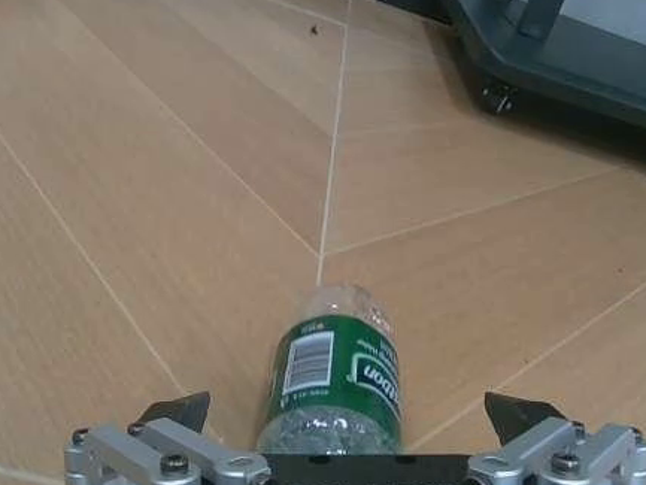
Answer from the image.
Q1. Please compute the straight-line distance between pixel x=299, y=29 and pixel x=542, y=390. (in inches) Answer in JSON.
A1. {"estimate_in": 22.3}

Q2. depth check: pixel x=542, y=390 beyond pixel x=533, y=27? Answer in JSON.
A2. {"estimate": false}

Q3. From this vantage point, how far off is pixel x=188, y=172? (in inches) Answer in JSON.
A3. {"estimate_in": 16.0}

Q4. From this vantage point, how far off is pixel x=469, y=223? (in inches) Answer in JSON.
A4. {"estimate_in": 18.7}

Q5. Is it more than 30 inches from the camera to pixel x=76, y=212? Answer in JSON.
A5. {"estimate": false}

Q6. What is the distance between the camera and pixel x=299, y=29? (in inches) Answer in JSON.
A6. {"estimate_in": 29.5}

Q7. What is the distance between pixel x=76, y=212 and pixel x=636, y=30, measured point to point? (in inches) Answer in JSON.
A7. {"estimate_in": 42.2}

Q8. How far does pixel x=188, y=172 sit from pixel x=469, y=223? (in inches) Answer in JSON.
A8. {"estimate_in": 8.9}

